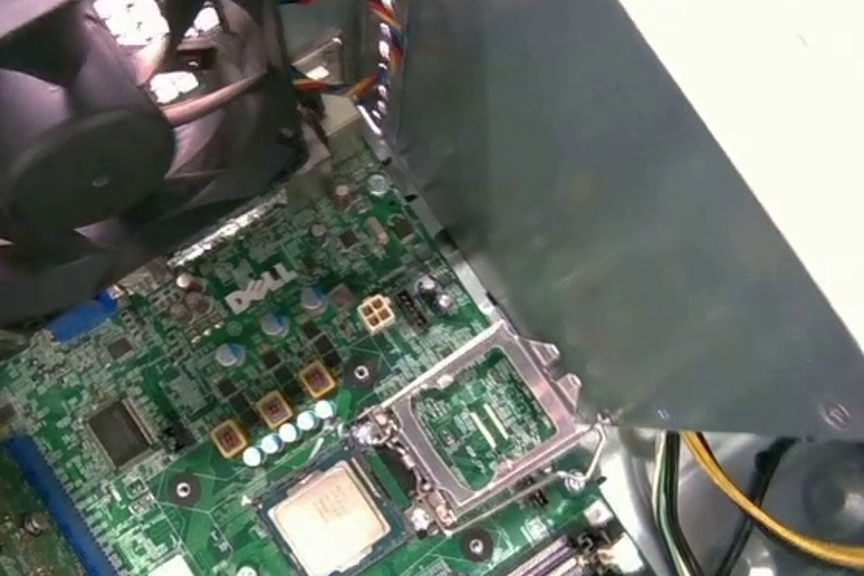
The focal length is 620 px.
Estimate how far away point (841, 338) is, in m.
0.090
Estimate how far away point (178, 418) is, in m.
0.218
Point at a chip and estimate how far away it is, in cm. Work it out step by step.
Position in the image: (115, 425)
Opposite edges: (104, 409), (137, 459)
Span in the image = sqrt((137 - 104)^2 + (459 - 409)^2) = 60 px
True span ≈ 2.1 cm
Depth = focal length * true span / span in the image = 620 * 2.1 / 60 = 21.7 cm
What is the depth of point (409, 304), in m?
0.221
